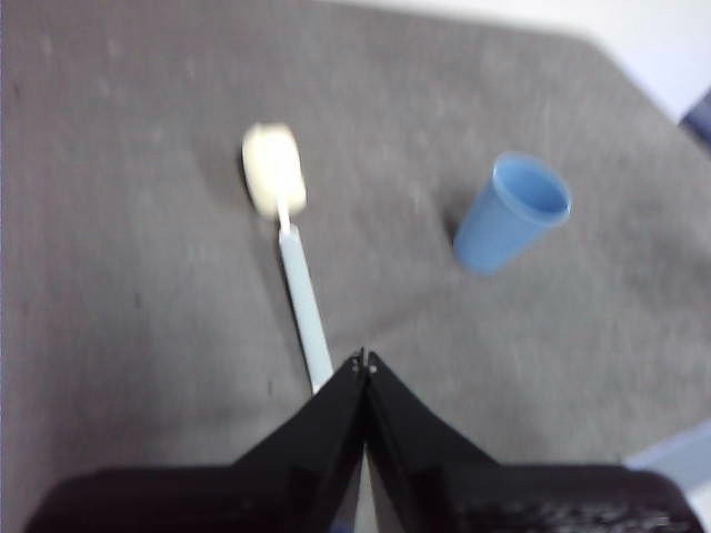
Query: Suppose you drive the end effector forward by 10 cm. Would you still come up short of the brush handle? Return a boolean.
Result: True
Query: Could you tell me how far to the left or right the cup is from the fingers? (Unit: centimetres) A rough figure will do.
Result: 13 cm to the right.
Query: how far sideways is the brush handle from the tool tip
(Unit: centimetres) A rough figure will do.
Result: 5 cm to the left.
